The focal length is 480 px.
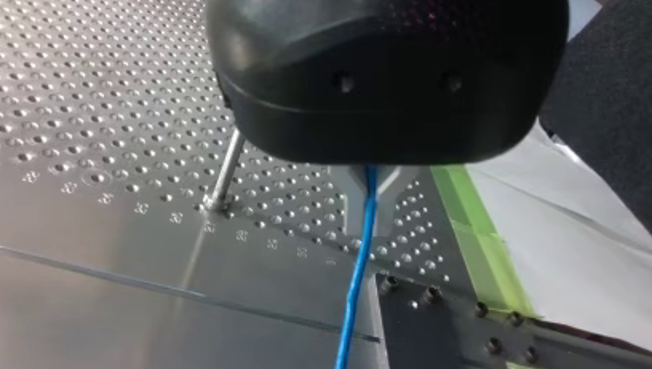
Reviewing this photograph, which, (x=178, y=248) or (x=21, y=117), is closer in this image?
(x=178, y=248)

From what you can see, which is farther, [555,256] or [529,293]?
[555,256]

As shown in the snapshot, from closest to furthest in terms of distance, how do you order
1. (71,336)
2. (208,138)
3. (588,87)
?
1. (71,336)
2. (208,138)
3. (588,87)

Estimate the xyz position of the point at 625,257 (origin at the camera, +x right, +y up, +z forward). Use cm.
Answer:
(32.2, -7.9, 51.7)

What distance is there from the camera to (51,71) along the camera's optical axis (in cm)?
36.0

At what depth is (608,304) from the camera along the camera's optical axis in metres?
0.417

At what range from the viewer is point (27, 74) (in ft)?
1.133

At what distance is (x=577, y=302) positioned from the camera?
39.7 cm

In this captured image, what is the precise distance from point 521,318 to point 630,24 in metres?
0.655

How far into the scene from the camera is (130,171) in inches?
12.09

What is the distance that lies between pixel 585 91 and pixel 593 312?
53.9 centimetres

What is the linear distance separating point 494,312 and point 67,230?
27.5 centimetres

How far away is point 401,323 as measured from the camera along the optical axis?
28.9 cm

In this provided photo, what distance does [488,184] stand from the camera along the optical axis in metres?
0.514

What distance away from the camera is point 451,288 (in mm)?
342

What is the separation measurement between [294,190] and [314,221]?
31 millimetres

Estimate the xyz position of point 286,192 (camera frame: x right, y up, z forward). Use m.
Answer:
(-0.029, -0.006, 0.356)

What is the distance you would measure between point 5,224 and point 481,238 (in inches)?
13.37

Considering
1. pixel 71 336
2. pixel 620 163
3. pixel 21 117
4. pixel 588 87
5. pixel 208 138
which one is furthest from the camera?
pixel 588 87

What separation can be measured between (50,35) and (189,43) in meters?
0.127

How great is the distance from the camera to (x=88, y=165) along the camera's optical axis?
301 millimetres

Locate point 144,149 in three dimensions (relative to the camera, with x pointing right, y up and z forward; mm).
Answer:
(-122, 24, 330)

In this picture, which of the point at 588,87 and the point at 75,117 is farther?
the point at 588,87
